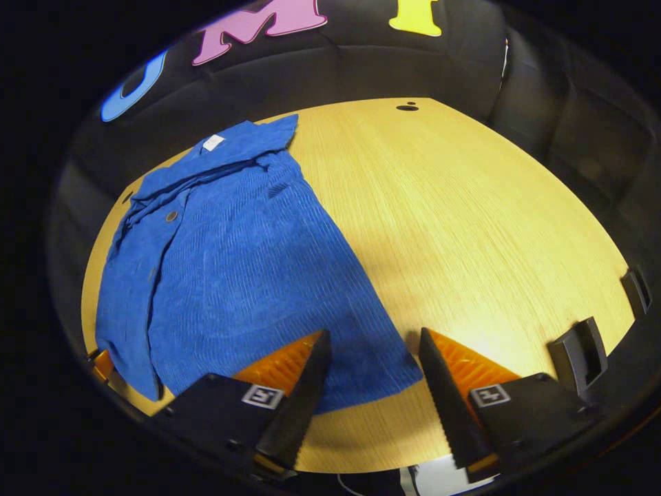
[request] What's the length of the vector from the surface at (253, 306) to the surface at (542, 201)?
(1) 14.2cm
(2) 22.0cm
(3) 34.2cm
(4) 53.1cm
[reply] 3
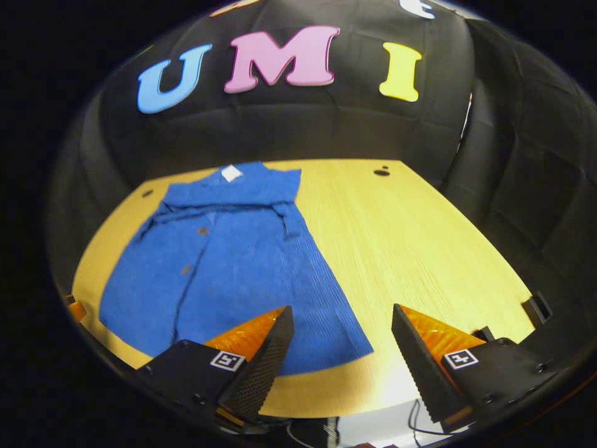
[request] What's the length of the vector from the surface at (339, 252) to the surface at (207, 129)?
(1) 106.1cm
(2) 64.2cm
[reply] 2
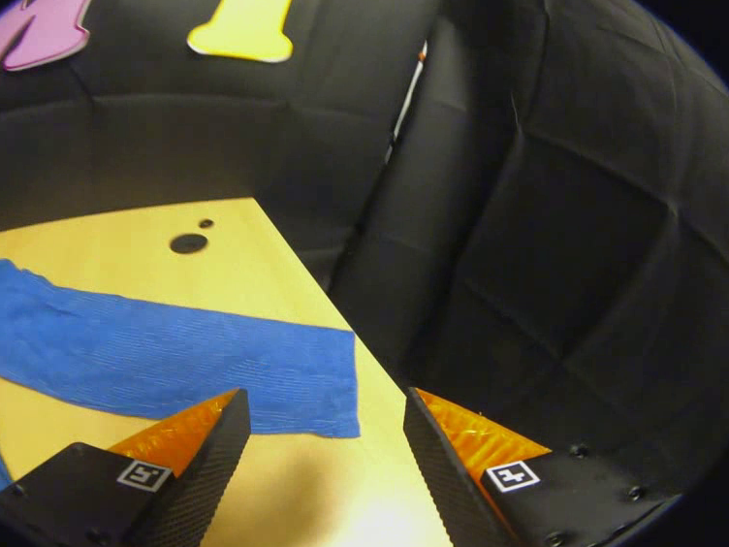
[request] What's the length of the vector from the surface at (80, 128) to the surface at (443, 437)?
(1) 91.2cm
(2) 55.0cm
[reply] 2
